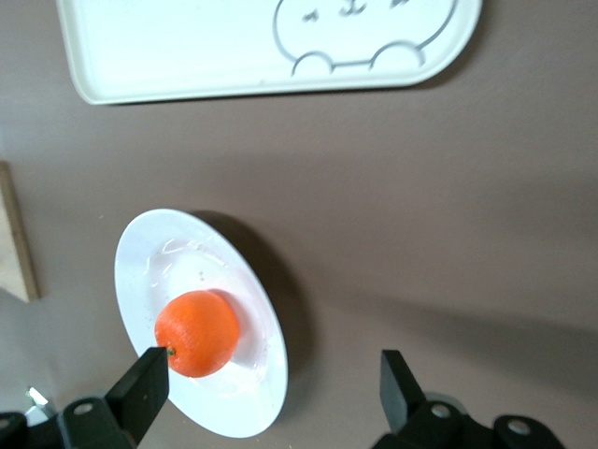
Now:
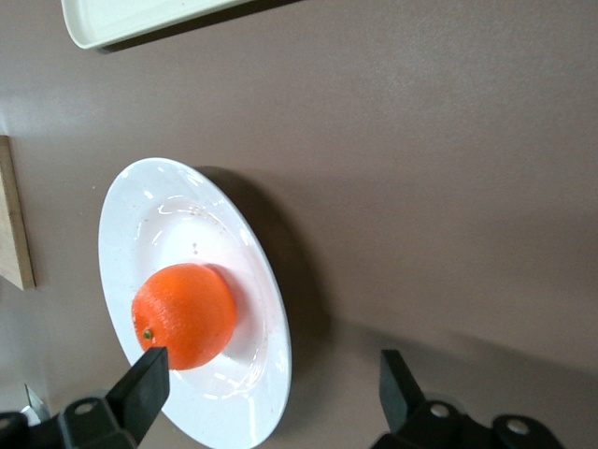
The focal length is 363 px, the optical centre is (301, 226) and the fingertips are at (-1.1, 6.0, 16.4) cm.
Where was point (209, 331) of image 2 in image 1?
[221, 347]
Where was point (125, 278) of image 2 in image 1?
[139, 299]
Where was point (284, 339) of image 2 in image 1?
[282, 352]
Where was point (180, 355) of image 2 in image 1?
[199, 367]
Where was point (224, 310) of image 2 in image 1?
[231, 328]
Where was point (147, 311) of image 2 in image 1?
[170, 333]
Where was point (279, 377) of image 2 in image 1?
[278, 378]
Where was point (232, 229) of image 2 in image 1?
[232, 264]
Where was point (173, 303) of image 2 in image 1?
[191, 327]
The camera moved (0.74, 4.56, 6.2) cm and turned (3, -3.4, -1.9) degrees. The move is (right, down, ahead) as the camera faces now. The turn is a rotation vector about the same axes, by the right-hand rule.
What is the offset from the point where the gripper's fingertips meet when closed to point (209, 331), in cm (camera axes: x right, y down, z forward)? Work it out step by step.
Match in image 1: (221, 347)
Lens distortion: small
Corrected for the turn = (221, 347) rotated by (-3, 3.4, 1.9) degrees = (238, 365)
Disparity in y = 365 - 331 = 34 px
Pixels from centre = 365 - 226 = 139 px
Depth = (focal length * move down - pixels from centre * move ahead) / disparity = (363 * 4.56 - 139 * 6.2) / 34 = (1655.28 - 861.8) / 34 = 793.48 / 34 = 23.3 cm
Right of the camera = (x - centre x) * depth / focal length = (209 - 301) * 23.3 / 363 = -5.9 cm
Down from the camera = (y - centre y) * depth / focal length = (331 - 226) * 23.3 / 363 = 6.7 cm
From the fingertips = (right, down, depth) - fingertips = (-5.9, 6.7, 23.3) - (-1.1, 6.0, 16.4) = (-4.8, 0.7, 6.9) cm
Between the fingers? no
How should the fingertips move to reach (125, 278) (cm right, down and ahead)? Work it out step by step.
Match in image 1: (139, 299)
Lens distortion: small
Corrected for the turn = (139, 299) rotated by (-3, 3.4, 1.9) degrees = (160, 312)
Disparity in x = 160 - 125 = 35 px
Pixels from centre = 160 - 301 = -141 px
Depth = (focal length * move right - pixels from centre * move ahead) / disparity = (363 * 0.74 - (-141) * 6.2) / 35 = (268.62 - (-874.2)) / 35 = 1142.82 / 35 = 32.7 cm
Right of the camera = (x - centre x) * depth / focal length = (125 - 301) * 32.7 / 363 = -15.9 cm
Down from the camera = (y - centre y) * depth / focal length = (278 - 226) * 32.7 / 363 = 4.7 cm
From the fingertips = (right, down, depth) - fingertips = (-15.9, 4.7, 32.7) - (-1.1, 6.0, 16.4) = (-14.8, -1.3, 16.3) cm
Between the fingers? no
